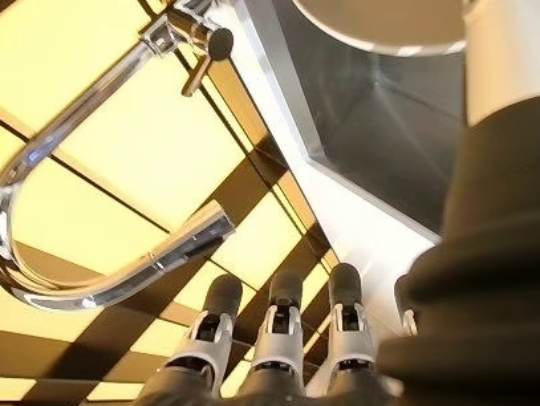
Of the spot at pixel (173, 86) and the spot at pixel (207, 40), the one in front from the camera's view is the spot at pixel (207, 40).
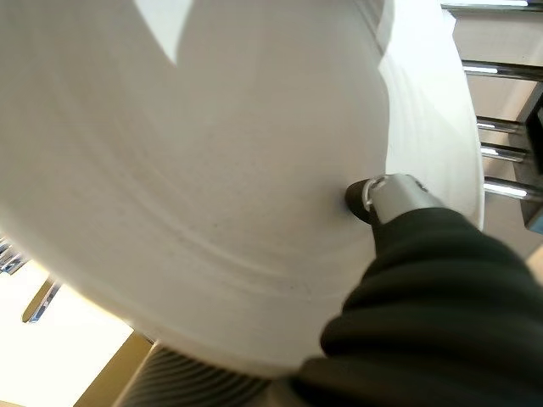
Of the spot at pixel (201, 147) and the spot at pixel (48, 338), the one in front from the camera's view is the spot at pixel (201, 147).
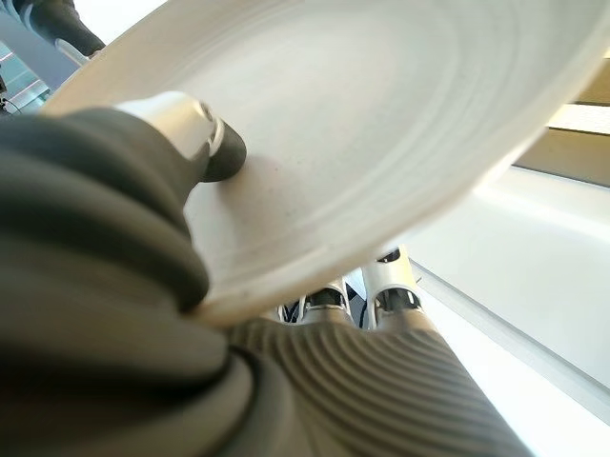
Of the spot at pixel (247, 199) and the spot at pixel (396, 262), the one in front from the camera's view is the spot at pixel (396, 262).
